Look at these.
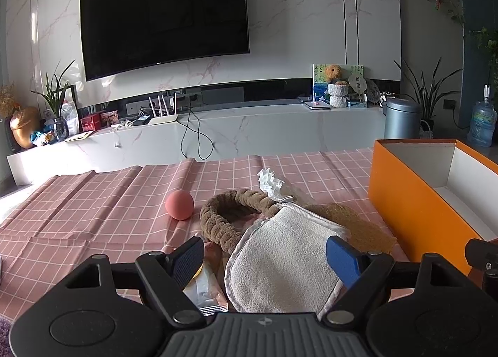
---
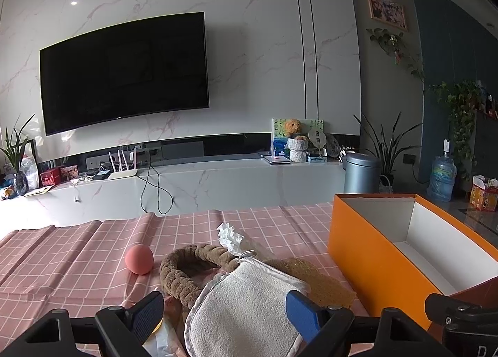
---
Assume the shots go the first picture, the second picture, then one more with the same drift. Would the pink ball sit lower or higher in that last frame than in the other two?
Lower.
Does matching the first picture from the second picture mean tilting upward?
No.
